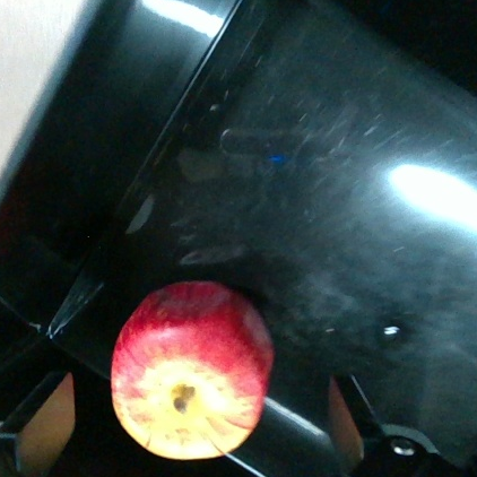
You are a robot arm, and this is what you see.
sideways move to the apple:
4 mm to the left
horizontal and vertical TCP correction for the box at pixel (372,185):
79 mm to the right, 82 mm up
gripper advance needed to reach the apple:
7 mm
